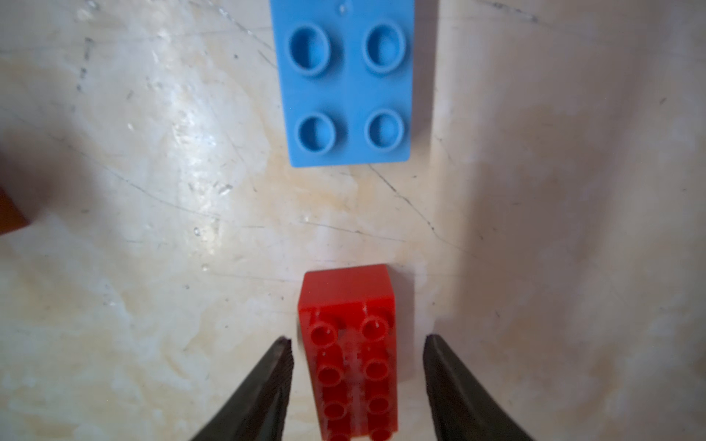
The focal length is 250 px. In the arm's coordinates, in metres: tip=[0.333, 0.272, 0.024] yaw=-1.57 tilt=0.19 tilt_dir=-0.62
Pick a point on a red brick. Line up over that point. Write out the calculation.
Red brick: pixel (350, 305)
Spot straight below the gripper: (356, 357)
Offset right in the picture ≈ -0.003 m
Offset up in the picture ≈ 0.028 m
Picture right, in the arm's axes = (cos(yaw), sin(yaw)) = (cos(-1.57), sin(-1.57)) = (0.001, -1.000)
Picture up, in the arm's axes = (-sin(yaw), cos(yaw)) = (1.000, 0.001)
Move = offset right · picture right + offset up · picture up = -0.003 · (0.001, -1.000) + 0.028 · (1.000, 0.001) = (0.028, 0.003) m
Goal = tip + move = (0.333, 0.272) + (0.028, 0.003) = (0.361, 0.275) m
Length of the move = √(0.028² + 0.003²) = 0.028 m
Lined up to begin with (within 0.02 m)? 0.028 ≥ 0.02, so no
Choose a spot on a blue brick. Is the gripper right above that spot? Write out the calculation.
Blue brick: pixel (348, 83)
Spot straight below the gripper: (356, 357)
Offset right in the picture ≈ -0.003 m
Offset up in the picture ≈ 0.088 m
Picture right, in the arm's axes = (cos(yaw), sin(yaw)) = (cos(-1.57), sin(-1.57)) = (0.001, -1.000)
Picture up, in the arm's axes = (-sin(yaw), cos(yaw)) = (1.000, 0.001)
Move = offset right · picture right + offset up · picture up = -0.003 · (0.001, -1.000) + 0.088 · (1.000, 0.001) = (0.088, 0.003) m
Goal = tip + move = (0.333, 0.272) + (0.088, 0.003) = (0.421, 0.275) m
Length of the move = √(0.088² + 0.003²) = 0.088 m
Lined up (within 0.02 m)? 0.088 ≥ 0.02, so no
